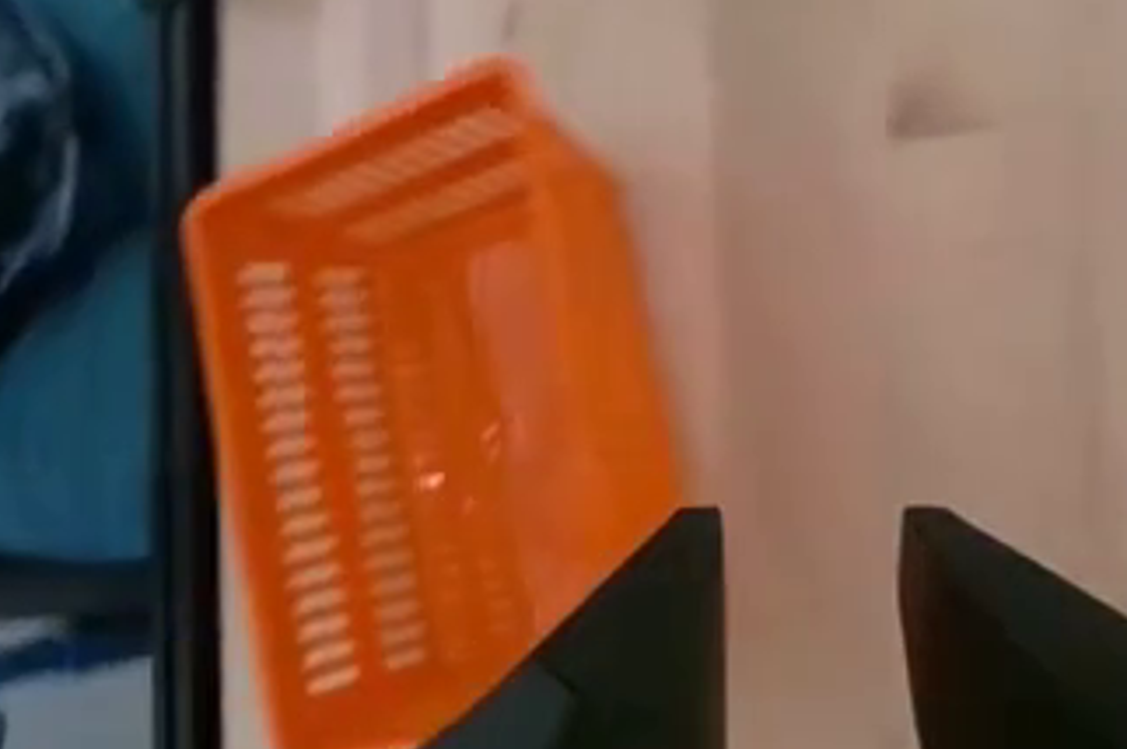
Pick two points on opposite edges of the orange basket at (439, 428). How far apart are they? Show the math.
Actual size ~ 11.7 cm
Edges: (217, 458), (652, 366)
Size in the image = sqrt((652 - 217)**2 + (458 - 366)**2) = 445 px
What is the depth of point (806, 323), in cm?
29.6
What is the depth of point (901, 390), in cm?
28.5
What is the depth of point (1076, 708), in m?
0.07
